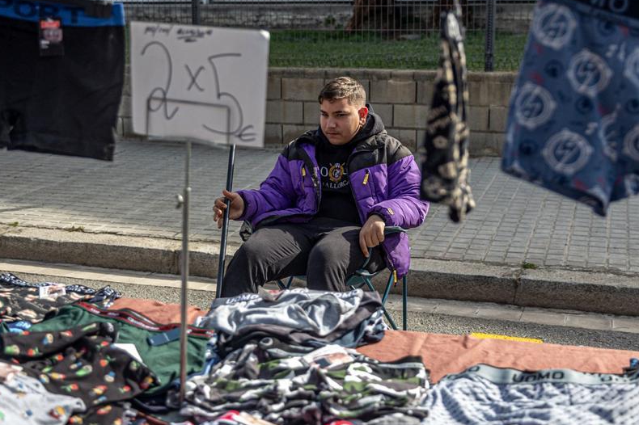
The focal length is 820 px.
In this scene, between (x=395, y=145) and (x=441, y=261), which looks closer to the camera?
(x=395, y=145)

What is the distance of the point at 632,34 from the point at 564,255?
3.31 metres

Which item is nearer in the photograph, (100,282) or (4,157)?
(100,282)

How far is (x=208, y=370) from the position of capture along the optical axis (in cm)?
295

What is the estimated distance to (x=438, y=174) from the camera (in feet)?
8.20

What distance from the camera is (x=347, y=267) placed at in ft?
12.9

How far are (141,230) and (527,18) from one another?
4.30 metres

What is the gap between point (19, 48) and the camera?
3099mm

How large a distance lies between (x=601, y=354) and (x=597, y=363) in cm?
10

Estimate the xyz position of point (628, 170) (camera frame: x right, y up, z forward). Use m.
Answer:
(0.96, 0.13, 2.53)

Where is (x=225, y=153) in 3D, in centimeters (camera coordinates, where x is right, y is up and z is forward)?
(-111, 69, 970)

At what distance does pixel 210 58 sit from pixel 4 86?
41.2 inches

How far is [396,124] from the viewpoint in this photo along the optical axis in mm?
8759

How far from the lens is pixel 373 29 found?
28.0ft

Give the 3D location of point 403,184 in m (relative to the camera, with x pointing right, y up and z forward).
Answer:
(0.42, 0.14, 4.11)

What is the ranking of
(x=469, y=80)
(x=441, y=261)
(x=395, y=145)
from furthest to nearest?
(x=469, y=80) > (x=441, y=261) > (x=395, y=145)

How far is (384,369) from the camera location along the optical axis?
115 inches

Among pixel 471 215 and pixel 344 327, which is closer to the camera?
pixel 344 327

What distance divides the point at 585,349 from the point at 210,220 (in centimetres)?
390

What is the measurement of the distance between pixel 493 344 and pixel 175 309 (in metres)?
1.33

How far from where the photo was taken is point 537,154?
8.25 feet

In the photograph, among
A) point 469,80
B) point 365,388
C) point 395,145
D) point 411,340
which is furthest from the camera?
point 469,80

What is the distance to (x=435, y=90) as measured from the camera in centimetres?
252
